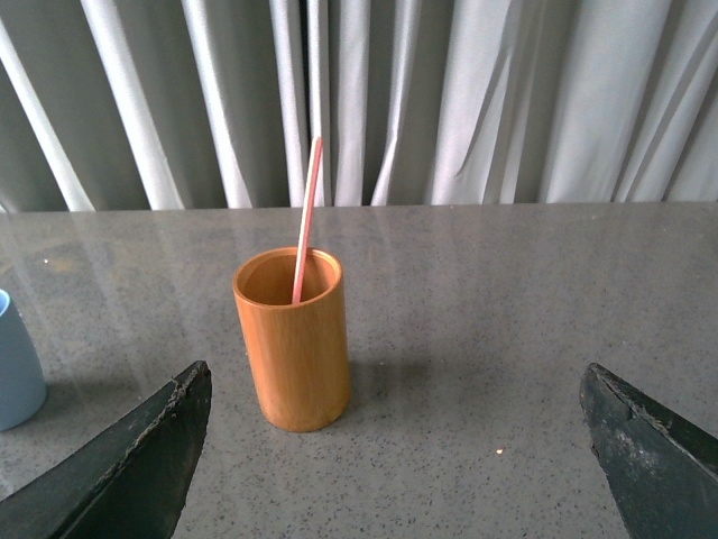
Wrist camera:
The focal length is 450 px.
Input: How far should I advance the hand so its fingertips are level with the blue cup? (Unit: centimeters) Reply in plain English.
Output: Depth-wise, along the approach, the blue cup lies in front of the fingers by 19.4 cm.
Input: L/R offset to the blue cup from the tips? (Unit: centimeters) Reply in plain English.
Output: To be in line with the blue cup, the fingertips should slide 28.8 cm to the left.
